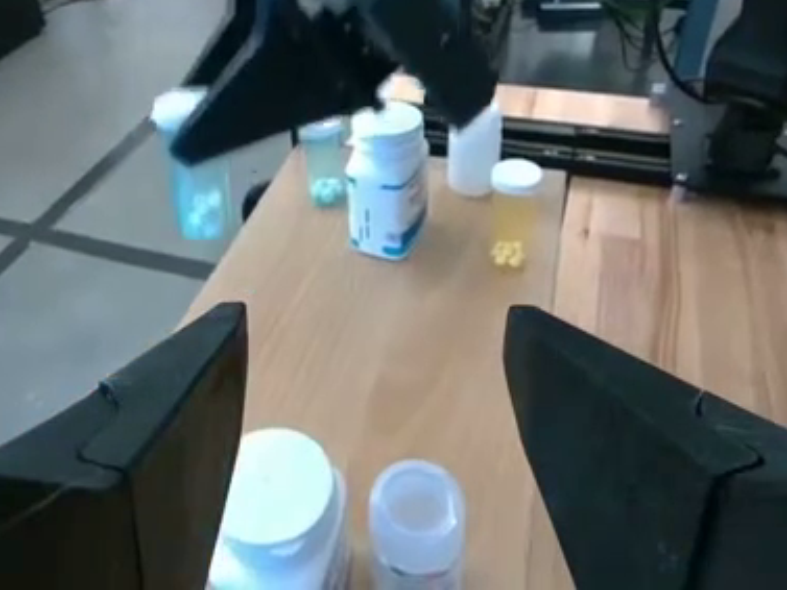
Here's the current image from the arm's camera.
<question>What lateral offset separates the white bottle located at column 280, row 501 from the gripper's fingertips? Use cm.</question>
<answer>Lining my fingers up with the white bottle located at column 280, row 501 takes a sideways move of 2.4 cm left.</answer>
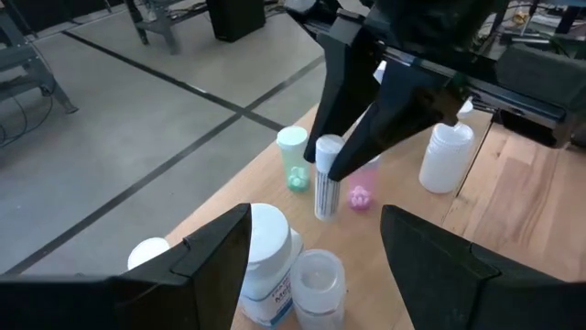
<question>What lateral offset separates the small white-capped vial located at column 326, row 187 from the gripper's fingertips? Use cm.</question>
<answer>Lining my fingers up with the small white-capped vial located at column 326, row 187 takes a sideways move of 1.2 cm right.</answer>
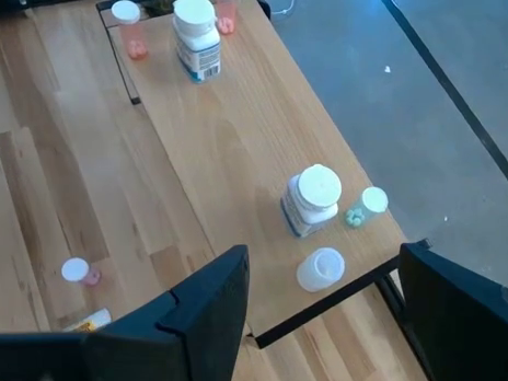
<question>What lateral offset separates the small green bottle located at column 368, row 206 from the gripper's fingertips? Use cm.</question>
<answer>Lining my fingers up with the small green bottle located at column 368, row 206 takes a sideways move of 5.8 cm right.</answer>
